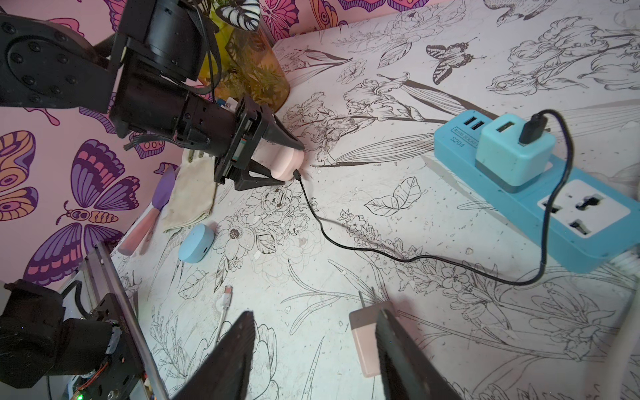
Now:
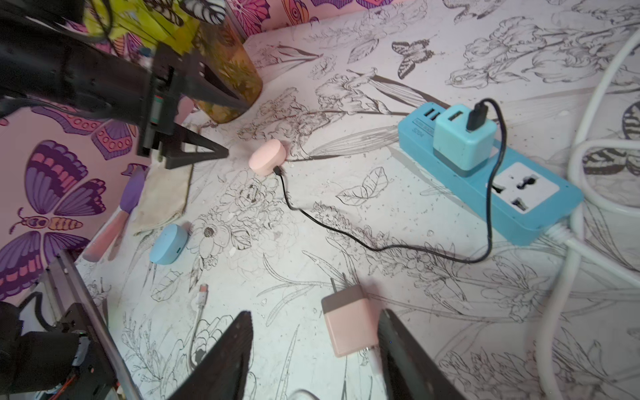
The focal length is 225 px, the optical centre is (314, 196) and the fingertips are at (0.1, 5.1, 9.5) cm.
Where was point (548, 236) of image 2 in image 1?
[614, 265]
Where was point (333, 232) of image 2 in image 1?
[361, 243]
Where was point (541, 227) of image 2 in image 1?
[607, 255]
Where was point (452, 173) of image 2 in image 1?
[496, 188]
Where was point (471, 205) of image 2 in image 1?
[518, 223]
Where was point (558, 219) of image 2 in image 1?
[628, 247]
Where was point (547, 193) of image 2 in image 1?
[615, 217]
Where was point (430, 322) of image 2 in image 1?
[468, 349]
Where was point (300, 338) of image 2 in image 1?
[324, 350]
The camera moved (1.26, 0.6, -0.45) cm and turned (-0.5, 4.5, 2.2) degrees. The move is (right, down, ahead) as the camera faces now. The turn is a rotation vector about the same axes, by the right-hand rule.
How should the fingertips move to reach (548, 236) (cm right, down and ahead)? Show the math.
Same point in image 1: (614, 265)
Lens distortion: small
With the camera's turn undone = (614, 265) rotated by (0.5, -4.5, -2.2) degrees = (571, 246)
Parallax in x = 571 − 548 = 23 px
Pixels from centre = 571 − 314 = 257 px
Depth = (focal length × move right − pixels from centre × move ahead) ÷ parallax = (225 × 1.26 − 257 × (-0.45)) ÷ 23 = (283.5 − (-115.65)) ÷ 23 = 399.15 ÷ 23 = 17.4 cm
Right of the camera = (x − centre x) × depth ÷ focal length = (548 − 314) × 17.4 ÷ 225 = 18.1 cm
Down from the camera = (y − centre y) × depth ÷ focal length = (236 − 196) × 17.4 ÷ 225 = 3.1 cm
From the fingertips = (right, down, depth) − fingertips = (18.1, 3.1, 17.4) − (0.1, 5.1, 9.5) = (18.0, -2.0, 7.9) cm
Would closing now pinch that exact spot? no
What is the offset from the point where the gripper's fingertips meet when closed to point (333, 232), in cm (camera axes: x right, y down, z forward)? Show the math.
Same point in image 1: (361, 243)
Lens distortion: small
With the camera's turn undone = (361, 243) rotated by (0.5, -4.5, -2.2) degrees = (344, 239)
Parallax in x = 344 − 333 = 11 px
Pixels from centre = 344 − 314 = 30 px
Depth = (focal length × move right − pixels from centre × move ahead) ÷ parallax = (225 × 1.26 − 30 × (-0.45)) ÷ 11 = (283.5 − (-13.5)) ÷ 11 = 297 ÷ 11 = 27.0 cm
Right of the camera ≈ 2.3 cm
Down from the camera ≈ 4.1 cm
From the fingertips = (right, down, depth) − fingertips = (2.3, 4.1, 27.0) − (0.1, 5.1, 9.5) = (2.2, -1.0, 17.5) cm
Would closing now pinch that exact spot? no
